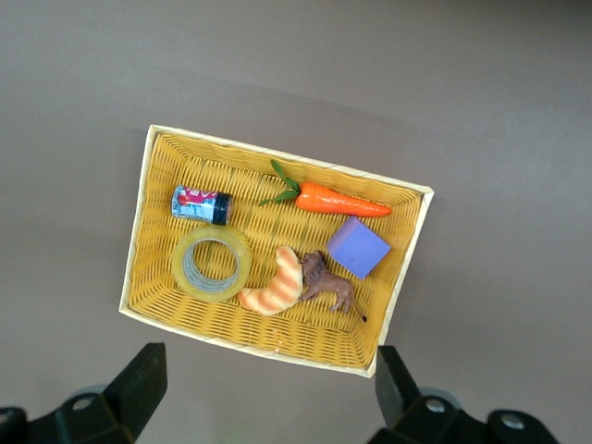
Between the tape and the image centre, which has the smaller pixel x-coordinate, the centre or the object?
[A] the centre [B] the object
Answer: B
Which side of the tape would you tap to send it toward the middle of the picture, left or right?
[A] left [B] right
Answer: A
